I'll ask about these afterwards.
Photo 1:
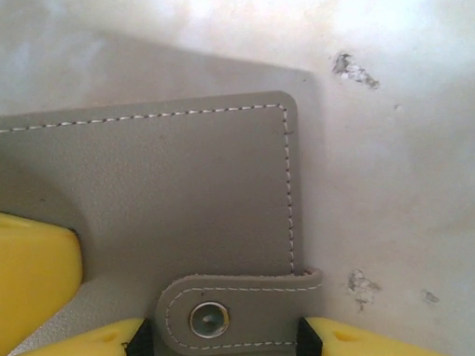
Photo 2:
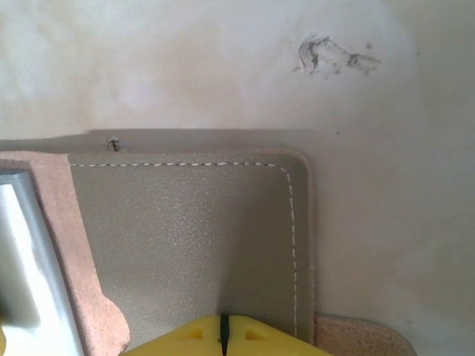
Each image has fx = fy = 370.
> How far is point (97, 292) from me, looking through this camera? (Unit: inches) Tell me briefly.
I'd say 4.3 inches.
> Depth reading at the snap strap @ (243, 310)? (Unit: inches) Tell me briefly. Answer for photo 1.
Maybe 3.5 inches.
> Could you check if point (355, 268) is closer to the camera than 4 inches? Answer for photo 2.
yep
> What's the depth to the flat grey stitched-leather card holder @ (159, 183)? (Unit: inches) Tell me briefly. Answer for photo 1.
Looks like 3.4 inches.
